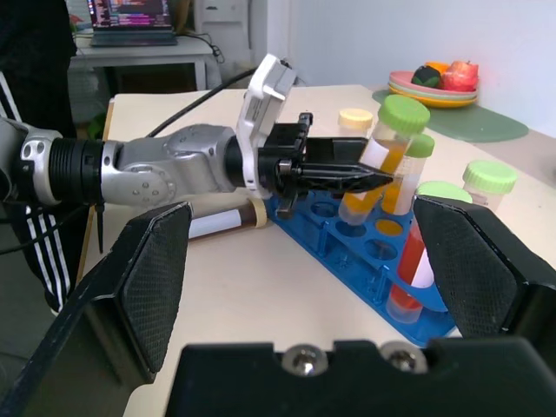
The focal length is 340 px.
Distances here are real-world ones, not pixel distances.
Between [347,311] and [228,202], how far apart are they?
191 mm

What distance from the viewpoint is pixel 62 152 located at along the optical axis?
27.3 cm

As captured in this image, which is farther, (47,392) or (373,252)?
(373,252)

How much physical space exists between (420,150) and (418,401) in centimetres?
27.1

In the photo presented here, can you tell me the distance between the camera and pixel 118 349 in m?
0.07

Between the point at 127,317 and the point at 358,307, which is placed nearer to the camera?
the point at 127,317

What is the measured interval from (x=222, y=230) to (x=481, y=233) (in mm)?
297

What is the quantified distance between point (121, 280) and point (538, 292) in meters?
0.07

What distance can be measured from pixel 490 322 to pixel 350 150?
24.7 cm

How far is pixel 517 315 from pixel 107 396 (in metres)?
0.08

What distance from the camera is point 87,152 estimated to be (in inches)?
10.97

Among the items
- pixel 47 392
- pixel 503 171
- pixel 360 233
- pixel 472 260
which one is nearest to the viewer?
pixel 47 392

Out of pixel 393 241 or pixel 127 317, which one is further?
pixel 393 241

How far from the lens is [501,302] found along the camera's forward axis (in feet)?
0.21

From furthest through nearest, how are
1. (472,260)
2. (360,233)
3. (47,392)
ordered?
(360,233)
(472,260)
(47,392)

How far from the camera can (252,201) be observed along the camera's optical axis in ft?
1.16

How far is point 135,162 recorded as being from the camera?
27.8cm

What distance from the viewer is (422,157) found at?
285 mm

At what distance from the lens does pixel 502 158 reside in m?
0.54

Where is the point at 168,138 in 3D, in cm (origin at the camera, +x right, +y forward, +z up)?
(-9.0, 29.2, 5.8)

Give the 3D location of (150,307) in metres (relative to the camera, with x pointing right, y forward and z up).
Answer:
(-0.025, 0.071, -0.021)

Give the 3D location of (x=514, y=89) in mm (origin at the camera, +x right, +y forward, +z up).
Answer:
(481, 676, 235)

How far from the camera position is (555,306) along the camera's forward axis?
0.196ft
